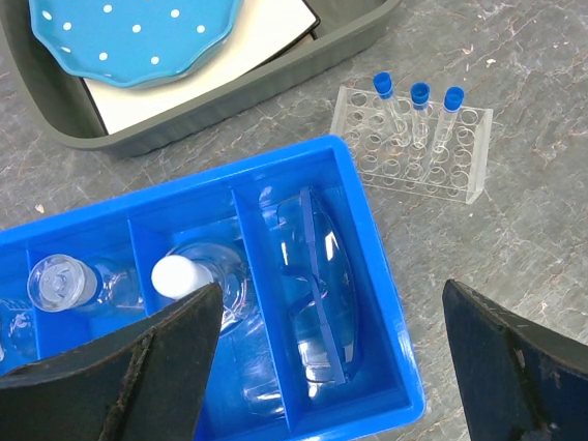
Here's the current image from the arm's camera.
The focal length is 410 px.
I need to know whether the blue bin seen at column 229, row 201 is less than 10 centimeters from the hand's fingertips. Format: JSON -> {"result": false}
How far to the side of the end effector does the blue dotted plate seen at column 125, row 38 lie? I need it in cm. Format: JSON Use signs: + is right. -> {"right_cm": -18.5}
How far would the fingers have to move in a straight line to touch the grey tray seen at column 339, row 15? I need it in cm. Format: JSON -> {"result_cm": 35.1}
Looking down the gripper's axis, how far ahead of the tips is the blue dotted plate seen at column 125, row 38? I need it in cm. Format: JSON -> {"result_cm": 28.5}
